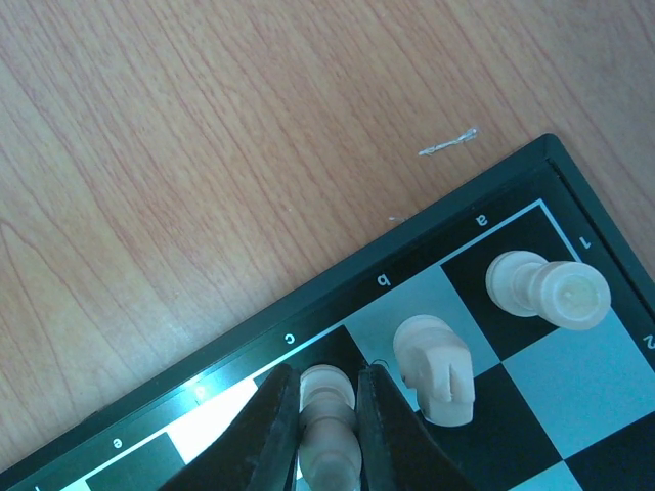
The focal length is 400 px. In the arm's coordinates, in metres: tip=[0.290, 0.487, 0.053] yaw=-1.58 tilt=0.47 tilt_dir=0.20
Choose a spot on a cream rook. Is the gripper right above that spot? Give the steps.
Cream rook: pixel (548, 288)
Spot straight below the gripper: (332, 386)
Gap right in the image ≈ 0.045 m
Gap up in the image ≈ 0.025 m
Image right, in the arm's axes = (cos(yaw), sin(yaw)) = (cos(-1.58), sin(-1.58)) = (-0.009, -1.000)
Image up, in the arm's axes = (-sin(yaw), cos(yaw)) = (1.000, -0.009)
Move = gap right × image right + gap up × image up = 0.045 × (-0.009, -1.000) + 0.025 × (1.000, -0.009) = (0.025, -0.045) m
New position = tip + move = (0.290, 0.487) + (0.025, -0.045) = (0.315, 0.442) m
Distance to move = √(0.025² + (-0.045)²) = 0.051 m
Lined up (within 0.02 m)? 0.051 ≥ 0.02, so no
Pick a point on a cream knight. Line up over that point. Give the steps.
Cream knight: pixel (435, 366)
Spot straight below the gripper: (332, 386)
Gap right in the image ≈ 0.022 m
Gap up in the image ≈ 0.010 m
Image right, in the arm's axes = (cos(yaw), sin(yaw)) = (cos(-1.58), sin(-1.58)) = (-0.009, -1.000)
Image up, in the arm's axes = (-sin(yaw), cos(yaw)) = (1.000, -0.009)
Move = gap right × image right + gap up × image up = 0.022 × (-0.009, -1.000) + 0.010 × (1.000, -0.009) = (0.010, -0.022) m
New position = tip + move = (0.290, 0.487) + (0.010, -0.022) = (0.300, 0.465) m
Distance to move = √(0.010² + (-0.022)²) = 0.024 m
Lined up before the move (within 0.02 m)? 0.024 ≥ 0.02, so no
